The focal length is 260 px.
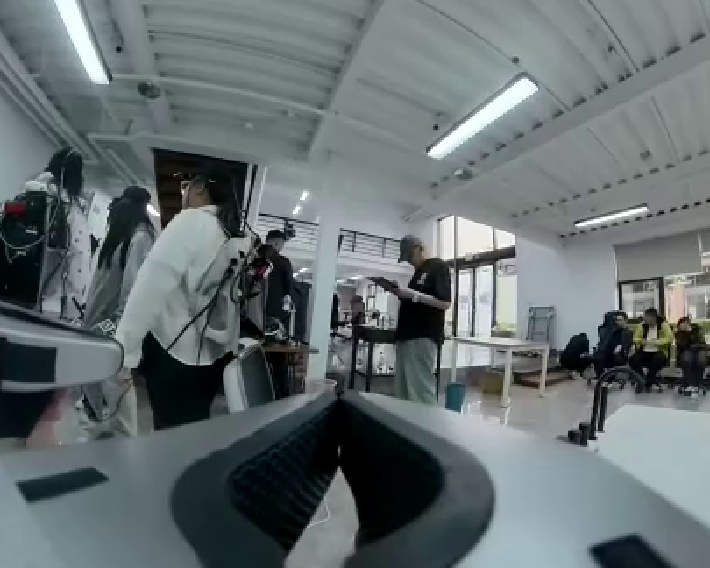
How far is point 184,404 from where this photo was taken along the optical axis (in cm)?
79.1

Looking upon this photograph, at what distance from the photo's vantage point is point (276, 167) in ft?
10.029

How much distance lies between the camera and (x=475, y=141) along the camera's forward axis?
2.615m

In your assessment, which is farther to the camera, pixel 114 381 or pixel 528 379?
pixel 528 379

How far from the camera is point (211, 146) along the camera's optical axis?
2562mm

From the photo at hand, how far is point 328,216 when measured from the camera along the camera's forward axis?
3102 millimetres

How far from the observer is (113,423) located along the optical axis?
3.610 ft

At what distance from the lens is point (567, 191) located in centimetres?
331.4

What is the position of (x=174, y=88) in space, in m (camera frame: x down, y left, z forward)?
(-1.955, 1.790, 1.903)

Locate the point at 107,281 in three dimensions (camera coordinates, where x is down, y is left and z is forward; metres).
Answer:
(0.007, 1.260, 1.037)

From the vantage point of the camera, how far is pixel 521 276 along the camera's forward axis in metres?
5.724

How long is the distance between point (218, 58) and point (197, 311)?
7.491ft

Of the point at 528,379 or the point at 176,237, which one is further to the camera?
the point at 528,379

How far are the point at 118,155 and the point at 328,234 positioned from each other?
3405 mm

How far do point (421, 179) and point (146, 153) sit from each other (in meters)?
3.940

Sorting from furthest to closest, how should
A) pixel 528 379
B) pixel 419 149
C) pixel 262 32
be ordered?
1. pixel 528 379
2. pixel 419 149
3. pixel 262 32

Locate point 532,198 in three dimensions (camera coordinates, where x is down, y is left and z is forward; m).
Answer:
(-1.311, -2.854, 3.734)

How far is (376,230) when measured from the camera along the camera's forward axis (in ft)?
17.392

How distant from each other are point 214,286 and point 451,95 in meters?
2.483

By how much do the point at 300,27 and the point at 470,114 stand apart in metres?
1.500

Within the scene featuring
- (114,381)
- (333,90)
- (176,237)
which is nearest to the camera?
(176,237)

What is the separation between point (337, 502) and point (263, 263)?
1332mm
